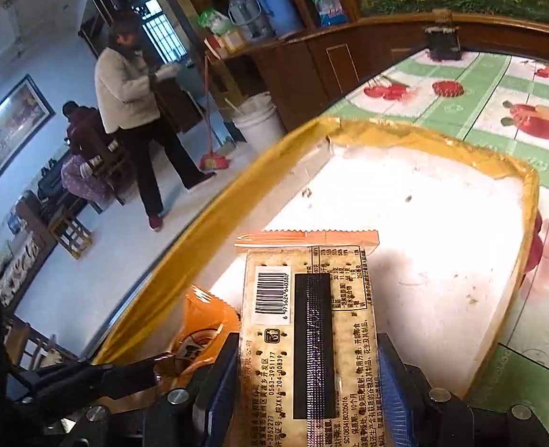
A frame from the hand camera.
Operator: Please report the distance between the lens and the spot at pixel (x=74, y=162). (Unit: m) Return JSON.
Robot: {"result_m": 2.606}
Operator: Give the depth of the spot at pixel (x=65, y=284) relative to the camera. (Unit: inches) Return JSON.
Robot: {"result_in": 91.0}
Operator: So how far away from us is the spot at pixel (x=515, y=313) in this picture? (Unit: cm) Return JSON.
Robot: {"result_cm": 11.2}
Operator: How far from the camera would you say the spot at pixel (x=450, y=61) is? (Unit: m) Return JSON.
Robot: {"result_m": 0.368}
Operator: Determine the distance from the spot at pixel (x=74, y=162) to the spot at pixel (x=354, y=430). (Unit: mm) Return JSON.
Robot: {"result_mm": 3450}
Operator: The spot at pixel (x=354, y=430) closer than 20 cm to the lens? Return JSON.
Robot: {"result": true}
